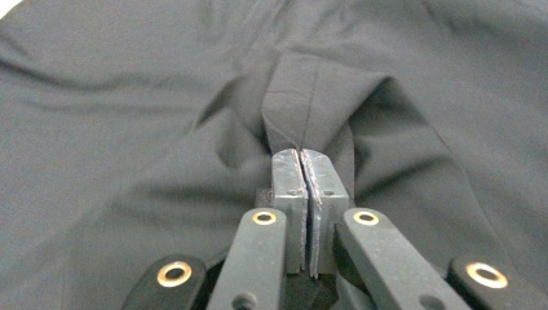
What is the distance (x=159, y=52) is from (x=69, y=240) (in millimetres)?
158

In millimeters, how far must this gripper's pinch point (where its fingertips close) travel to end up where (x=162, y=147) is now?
112

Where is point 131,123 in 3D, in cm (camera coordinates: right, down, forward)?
(-10.2, -2.2, 20.0)

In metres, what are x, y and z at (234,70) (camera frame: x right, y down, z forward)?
(-0.030, -0.065, 0.215)

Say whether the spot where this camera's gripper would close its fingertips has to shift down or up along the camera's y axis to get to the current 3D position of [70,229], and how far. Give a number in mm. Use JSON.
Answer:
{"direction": "down", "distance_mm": 36}

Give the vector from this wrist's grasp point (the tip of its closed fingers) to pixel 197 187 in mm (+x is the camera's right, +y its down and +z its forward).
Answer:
(-49, 11, 35)

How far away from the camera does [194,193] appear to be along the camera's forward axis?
0.483 ft

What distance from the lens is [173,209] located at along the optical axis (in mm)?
143

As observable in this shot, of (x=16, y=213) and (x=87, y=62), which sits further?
(x=87, y=62)

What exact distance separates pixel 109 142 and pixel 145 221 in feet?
0.272

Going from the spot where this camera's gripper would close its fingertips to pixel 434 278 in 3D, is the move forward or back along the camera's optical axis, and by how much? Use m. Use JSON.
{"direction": "back", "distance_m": 0.061}

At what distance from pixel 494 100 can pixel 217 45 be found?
0.686 feet

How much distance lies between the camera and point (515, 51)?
205 mm

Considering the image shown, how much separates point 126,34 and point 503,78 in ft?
1.005

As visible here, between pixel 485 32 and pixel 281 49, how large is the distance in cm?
15.6

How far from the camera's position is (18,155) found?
0.621 feet

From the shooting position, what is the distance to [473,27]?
21.5cm

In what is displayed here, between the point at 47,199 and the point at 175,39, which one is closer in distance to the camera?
the point at 47,199

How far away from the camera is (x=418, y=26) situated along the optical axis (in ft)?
0.736

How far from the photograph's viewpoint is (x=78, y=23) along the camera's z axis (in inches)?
10.26

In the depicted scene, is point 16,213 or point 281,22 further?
point 281,22

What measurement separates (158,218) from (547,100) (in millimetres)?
255

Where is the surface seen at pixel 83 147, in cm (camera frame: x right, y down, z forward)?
(-13.0, -0.5, 19.1)

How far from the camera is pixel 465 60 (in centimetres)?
21.0

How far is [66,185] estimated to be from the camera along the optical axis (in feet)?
0.579
